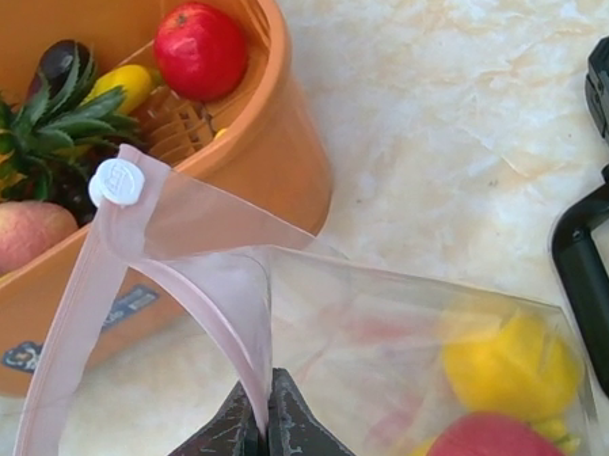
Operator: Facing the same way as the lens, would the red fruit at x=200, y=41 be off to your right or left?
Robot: left
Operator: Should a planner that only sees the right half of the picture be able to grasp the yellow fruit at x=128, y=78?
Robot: no
